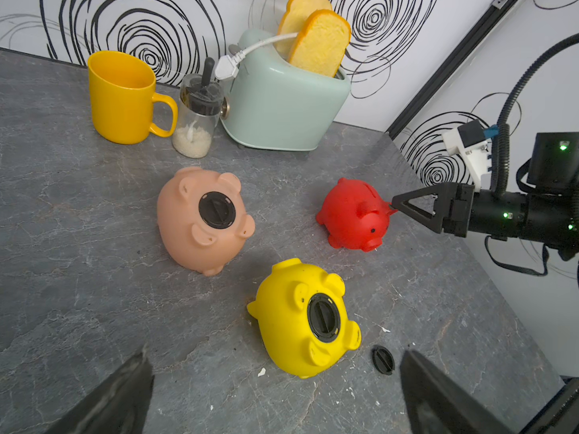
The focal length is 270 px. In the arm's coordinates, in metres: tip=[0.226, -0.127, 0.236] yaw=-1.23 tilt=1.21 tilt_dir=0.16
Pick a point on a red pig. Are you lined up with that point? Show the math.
Red pig: pixel (355, 212)
Where the gripper would land, going straight down: (174, 418)
Offset right in the picture ≈ 0.214 m
Offset up in the picture ≈ 0.252 m
Picture right, in the arm's axes = (cos(yaw), sin(yaw)) = (cos(-1.23), sin(-1.23)) = (0.334, -0.942)
Picture up, in the arm's axes = (-sin(yaw), cos(yaw)) = (0.942, 0.334)
Move = offset right × picture right + offset up × picture up = 0.214 × (0.334, -0.942) + 0.252 × (0.942, 0.334) = (0.309, -0.117) m
New position = tip + move = (0.226, -0.127) + (0.309, -0.117) = (0.535, -0.244) m
Distance to move = √(0.309² + (-0.117)²) = 0.330 m
Lined up (within 0.02 m)? 0.330 ≥ 0.02, so no
